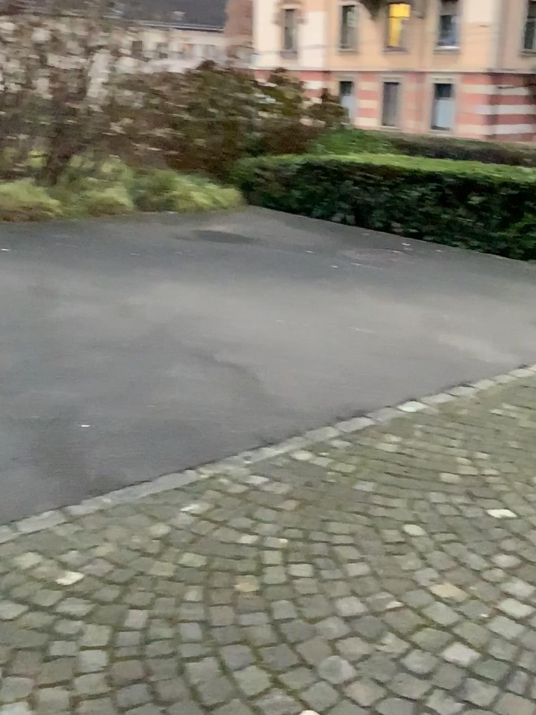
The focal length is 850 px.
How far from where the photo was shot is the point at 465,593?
268 centimetres

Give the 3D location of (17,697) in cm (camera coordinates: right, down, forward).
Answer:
(-64, 87, 218)

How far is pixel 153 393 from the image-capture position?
4.36 metres

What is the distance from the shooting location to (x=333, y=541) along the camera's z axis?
9.78 feet

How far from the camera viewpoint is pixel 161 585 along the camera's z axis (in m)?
2.68

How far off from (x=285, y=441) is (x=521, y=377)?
1.70 metres

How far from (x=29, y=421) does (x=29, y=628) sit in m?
1.66

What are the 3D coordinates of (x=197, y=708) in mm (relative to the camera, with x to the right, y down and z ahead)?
(-179, 896, 2146)

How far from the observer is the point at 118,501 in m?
3.24

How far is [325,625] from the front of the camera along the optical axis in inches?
98.6

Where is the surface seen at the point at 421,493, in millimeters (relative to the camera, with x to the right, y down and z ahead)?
(614, 544, 3360)

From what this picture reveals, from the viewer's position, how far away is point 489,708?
2.16 m

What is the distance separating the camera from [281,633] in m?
2.46

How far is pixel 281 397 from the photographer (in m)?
4.36
